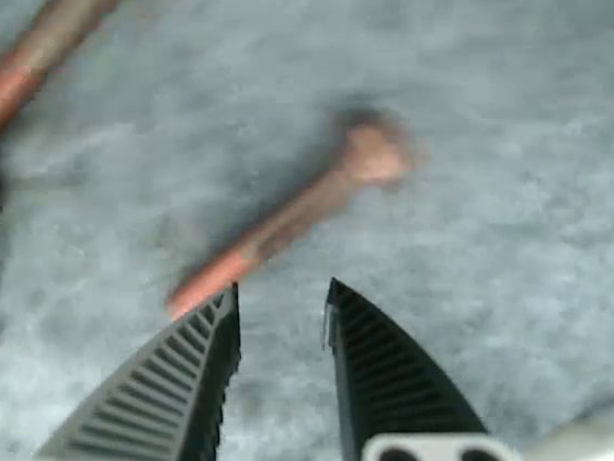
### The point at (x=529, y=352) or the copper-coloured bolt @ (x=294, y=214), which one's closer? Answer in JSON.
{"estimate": "copper-coloured bolt @ (x=294, y=214)"}

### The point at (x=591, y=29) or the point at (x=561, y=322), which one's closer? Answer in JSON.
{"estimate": "point at (x=591, y=29)"}

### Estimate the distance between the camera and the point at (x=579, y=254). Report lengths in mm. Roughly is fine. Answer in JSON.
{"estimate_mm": 136}

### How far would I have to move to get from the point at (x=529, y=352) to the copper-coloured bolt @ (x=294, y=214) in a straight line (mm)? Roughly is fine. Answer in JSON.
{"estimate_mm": 83}

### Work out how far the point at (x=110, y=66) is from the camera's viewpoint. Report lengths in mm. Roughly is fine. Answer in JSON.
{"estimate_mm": 119}

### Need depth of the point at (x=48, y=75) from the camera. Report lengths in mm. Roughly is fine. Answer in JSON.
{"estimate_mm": 116}

